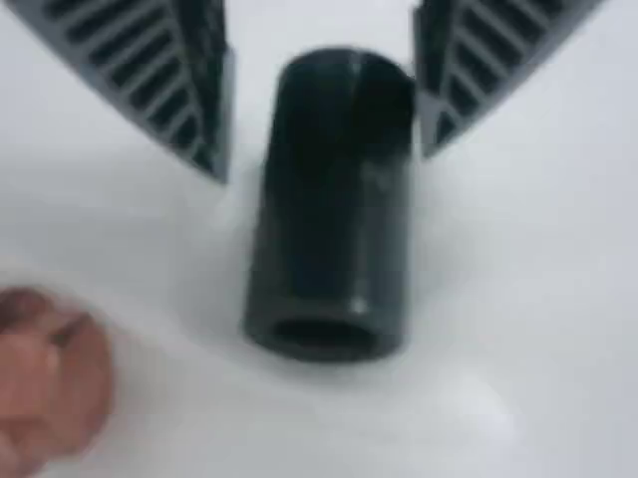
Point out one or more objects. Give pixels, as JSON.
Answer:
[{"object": "sleeve", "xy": [333, 199]}]

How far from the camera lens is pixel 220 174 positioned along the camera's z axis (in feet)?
0.33

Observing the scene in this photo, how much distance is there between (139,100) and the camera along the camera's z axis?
77 millimetres
